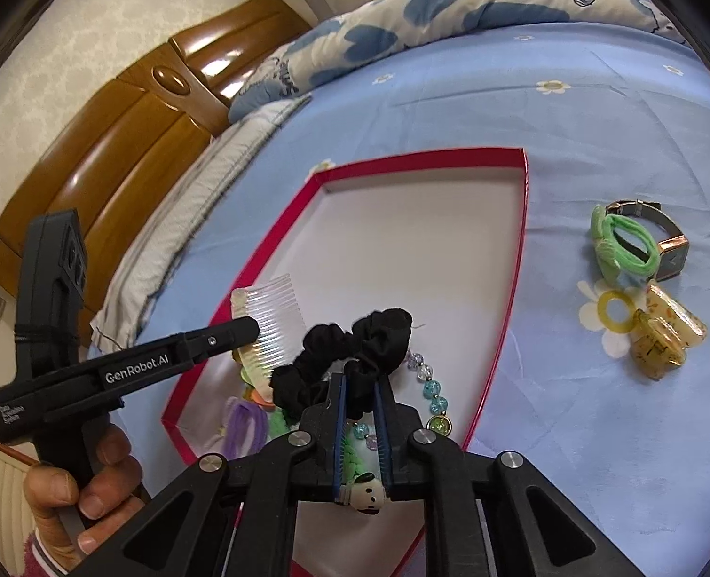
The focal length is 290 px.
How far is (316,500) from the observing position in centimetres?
6.1

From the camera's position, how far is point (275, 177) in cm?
40.6

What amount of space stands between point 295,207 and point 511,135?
0.22 meters

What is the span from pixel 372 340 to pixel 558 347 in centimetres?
9.0

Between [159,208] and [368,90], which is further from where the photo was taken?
[159,208]

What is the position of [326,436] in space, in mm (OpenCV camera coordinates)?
(-9, 44, 78)

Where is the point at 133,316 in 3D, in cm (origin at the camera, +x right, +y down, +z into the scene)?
(-38.1, 4.1, 38.9)

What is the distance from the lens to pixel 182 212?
471mm

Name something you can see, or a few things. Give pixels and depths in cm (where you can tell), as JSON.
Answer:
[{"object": "small dog charm", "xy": [366, 492], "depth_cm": 10.0}, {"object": "black scrunchie", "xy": [342, 346], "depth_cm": 14.1}, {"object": "green hair tie", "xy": [624, 247]}, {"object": "bead bracelet", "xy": [429, 391]}, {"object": "comb", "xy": [266, 325], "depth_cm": 18.7}, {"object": "wooden headboard", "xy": [126, 140]}]

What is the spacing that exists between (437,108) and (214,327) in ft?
1.09

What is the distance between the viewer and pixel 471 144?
22.5cm

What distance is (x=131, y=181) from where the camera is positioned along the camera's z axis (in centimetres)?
64.5

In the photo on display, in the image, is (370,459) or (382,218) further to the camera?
(382,218)

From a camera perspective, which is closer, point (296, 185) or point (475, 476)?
point (475, 476)

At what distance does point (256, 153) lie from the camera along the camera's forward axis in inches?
21.98

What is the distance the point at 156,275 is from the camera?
1.389 feet

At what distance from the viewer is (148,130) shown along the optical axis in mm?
655

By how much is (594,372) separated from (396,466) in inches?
4.01
